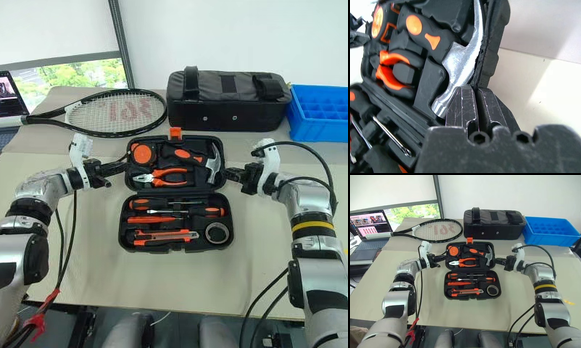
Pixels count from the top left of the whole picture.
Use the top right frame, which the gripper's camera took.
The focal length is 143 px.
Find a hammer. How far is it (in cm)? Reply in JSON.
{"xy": [461, 68], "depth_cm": 10.5}
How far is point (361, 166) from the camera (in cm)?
15.4
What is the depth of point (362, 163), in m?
0.154
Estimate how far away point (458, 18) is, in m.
0.122
